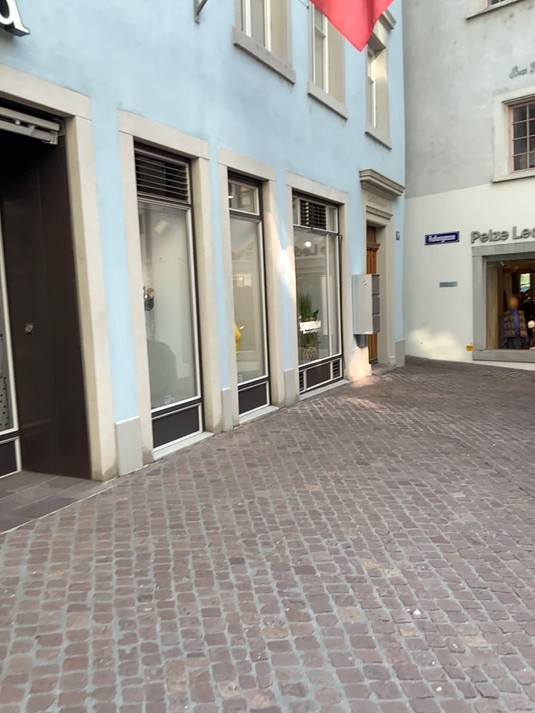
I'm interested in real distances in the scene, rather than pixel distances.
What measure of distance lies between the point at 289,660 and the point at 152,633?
1.85ft

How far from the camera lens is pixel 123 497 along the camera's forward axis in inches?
165

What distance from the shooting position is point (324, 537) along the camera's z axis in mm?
3559

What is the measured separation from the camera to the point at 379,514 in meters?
3.96

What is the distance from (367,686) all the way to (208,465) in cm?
285

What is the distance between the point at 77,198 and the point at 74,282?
60 cm

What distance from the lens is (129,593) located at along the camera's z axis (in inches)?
112

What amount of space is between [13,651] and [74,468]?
91.0 inches

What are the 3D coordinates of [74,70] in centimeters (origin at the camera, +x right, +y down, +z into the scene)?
(-134, -199, 427)

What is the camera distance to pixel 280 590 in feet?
9.58

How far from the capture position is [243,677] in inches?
89.2

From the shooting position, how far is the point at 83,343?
447cm

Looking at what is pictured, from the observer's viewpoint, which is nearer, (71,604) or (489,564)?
(71,604)

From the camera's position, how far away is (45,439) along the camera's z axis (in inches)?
186

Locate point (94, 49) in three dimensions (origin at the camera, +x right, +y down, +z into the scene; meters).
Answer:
(-1.24, -2.21, 4.44)

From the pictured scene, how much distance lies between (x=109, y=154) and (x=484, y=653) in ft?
13.2

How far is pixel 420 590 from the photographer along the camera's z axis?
9.77 ft

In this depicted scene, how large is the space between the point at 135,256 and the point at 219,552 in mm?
2559

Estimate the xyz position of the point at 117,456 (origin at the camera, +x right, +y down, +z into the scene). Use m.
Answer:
(-1.14, 0.77, 4.73)
